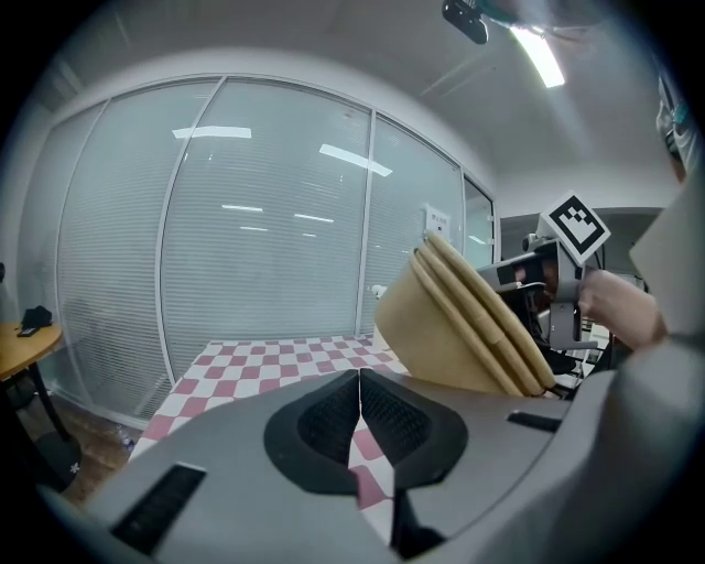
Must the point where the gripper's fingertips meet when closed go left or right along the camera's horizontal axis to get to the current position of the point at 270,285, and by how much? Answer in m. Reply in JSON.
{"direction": "left", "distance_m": 0.427}

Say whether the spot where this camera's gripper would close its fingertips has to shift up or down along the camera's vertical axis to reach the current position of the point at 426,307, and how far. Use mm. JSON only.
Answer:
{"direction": "up", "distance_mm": 42}

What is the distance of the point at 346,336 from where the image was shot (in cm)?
92.9

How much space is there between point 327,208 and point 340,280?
0.410 metres

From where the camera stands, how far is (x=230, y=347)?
60.8cm

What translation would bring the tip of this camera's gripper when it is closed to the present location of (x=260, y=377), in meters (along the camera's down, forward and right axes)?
(0.259, 0.354, -0.319)

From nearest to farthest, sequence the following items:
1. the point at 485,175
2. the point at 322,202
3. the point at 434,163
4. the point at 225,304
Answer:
the point at 225,304 < the point at 322,202 < the point at 434,163 < the point at 485,175

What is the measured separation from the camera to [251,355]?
1.934 ft

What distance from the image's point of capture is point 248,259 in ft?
2.363

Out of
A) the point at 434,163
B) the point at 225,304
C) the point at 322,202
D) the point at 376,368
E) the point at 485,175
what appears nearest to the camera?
the point at 376,368

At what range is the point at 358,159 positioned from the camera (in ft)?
3.021

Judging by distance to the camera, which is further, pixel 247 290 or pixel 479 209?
pixel 479 209

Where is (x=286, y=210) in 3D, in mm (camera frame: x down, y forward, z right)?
(-372, 780, -347)

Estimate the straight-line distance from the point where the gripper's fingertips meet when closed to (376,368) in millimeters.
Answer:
577

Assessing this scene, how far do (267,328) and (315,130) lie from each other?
1.186 m

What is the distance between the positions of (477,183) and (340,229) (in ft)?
6.270

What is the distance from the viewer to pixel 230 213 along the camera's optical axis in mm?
661

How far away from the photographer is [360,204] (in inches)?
37.46

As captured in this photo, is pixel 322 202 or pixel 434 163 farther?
pixel 434 163

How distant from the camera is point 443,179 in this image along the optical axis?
127.5 centimetres

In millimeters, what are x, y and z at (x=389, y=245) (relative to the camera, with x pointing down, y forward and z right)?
(-251, 1062, 228)

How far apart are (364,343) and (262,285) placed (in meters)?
0.595

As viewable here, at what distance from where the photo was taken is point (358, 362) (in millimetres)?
645

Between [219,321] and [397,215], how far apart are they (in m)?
1.220

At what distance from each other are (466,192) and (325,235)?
1.734 metres

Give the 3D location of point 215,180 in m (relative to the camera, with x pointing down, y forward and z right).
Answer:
(-0.514, 0.602, -0.693)
